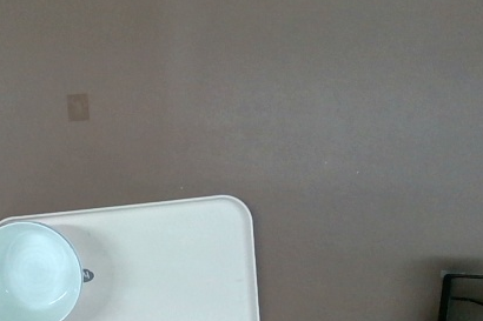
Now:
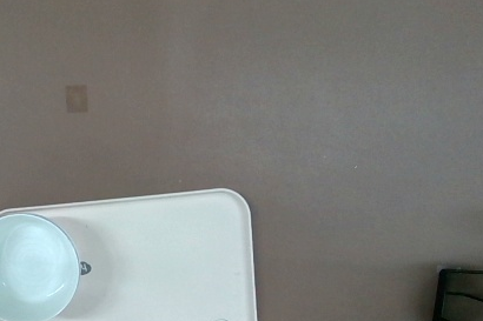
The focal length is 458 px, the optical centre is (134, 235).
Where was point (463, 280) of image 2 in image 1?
[469, 285]
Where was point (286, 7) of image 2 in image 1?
[286, 14]
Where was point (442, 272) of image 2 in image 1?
[446, 277]
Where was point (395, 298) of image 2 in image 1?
[399, 303]
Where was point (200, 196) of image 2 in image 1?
[202, 203]
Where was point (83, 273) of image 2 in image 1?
[85, 280]
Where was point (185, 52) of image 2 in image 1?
[186, 59]
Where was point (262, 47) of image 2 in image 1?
[262, 54]
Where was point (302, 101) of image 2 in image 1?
[303, 107]
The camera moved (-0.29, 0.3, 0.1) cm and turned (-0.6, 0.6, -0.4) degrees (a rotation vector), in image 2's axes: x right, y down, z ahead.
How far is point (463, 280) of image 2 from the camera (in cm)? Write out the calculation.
Same point in image 1: (469, 285)
Lens distortion: small
Corrected for the turn = (469, 285) rotated by (0.6, -0.6, 0.4) degrees = (461, 282)
Disparity in x = 461 − 463 = -2 px, too small to triangulate
Estimated depth ≈ 53.2 cm
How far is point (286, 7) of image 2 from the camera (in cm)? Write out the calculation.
Same point in image 1: (286, 14)
Lens distortion: small
Corrected for the turn = (286, 14) rotated by (0.6, -0.6, 0.4) degrees = (283, 10)
Disparity in x = 283 − 286 = -3 px, too small to triangulate
Estimated depth ≈ 49.6 cm
